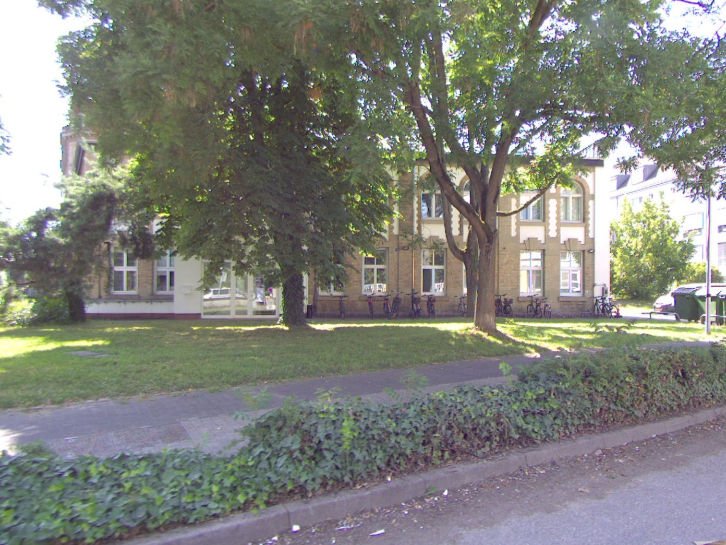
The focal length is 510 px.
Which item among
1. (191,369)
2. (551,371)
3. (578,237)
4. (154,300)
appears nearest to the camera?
(551,371)

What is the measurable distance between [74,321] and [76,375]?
39.5 ft

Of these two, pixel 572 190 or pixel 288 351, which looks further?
pixel 572 190

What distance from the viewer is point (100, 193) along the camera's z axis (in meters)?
17.5

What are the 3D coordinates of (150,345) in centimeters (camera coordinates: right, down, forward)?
(-446, 149, 1115)

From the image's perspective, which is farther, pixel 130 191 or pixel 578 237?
pixel 578 237

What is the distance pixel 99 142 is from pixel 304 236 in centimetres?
451

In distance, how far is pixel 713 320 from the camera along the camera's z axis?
670 inches

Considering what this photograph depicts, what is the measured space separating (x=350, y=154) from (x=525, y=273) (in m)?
22.2

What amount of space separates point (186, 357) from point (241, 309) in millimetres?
16016

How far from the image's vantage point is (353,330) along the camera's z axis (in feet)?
43.6

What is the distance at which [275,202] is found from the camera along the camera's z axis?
39.0 ft

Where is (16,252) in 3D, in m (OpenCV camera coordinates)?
(-11.20, -0.60, 17.48)

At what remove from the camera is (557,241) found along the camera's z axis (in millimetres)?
25421

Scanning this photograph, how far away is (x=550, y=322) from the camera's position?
626 inches

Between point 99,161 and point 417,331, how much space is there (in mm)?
7664

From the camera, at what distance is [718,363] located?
5.91 metres

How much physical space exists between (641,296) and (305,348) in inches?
1408

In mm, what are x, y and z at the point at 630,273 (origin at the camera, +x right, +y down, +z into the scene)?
(20166, 39, 37407)

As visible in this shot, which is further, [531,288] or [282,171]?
[531,288]

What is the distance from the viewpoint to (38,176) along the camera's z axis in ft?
62.5

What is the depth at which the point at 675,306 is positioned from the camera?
19868 millimetres

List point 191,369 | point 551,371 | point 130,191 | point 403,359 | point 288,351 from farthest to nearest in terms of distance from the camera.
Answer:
1. point 130,191
2. point 288,351
3. point 403,359
4. point 191,369
5. point 551,371
